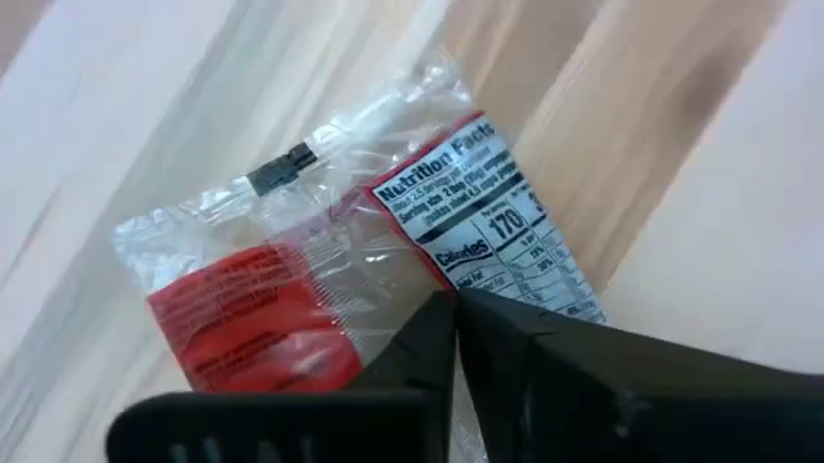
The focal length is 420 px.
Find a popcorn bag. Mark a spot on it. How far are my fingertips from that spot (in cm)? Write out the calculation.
Where the fingertips would meet: pixel (454, 308), depth ≈ 11.0 cm
Popcorn bag: pixel (290, 264), depth ≈ 10.9 cm
Forward = object depth - fingertip depth = 10.9 - 11.0 = -0.1 cm
Right of the fingertips ≈ -4.3 cm
Down from the fingertips ≈ -1.2 cm
Distance = √(forward² + right² + down²) = √((-0.1)² + (-4.3)² + (-1.2)²) = 4.5 cm
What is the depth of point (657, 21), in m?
0.11
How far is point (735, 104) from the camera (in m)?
0.12
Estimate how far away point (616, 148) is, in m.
0.11
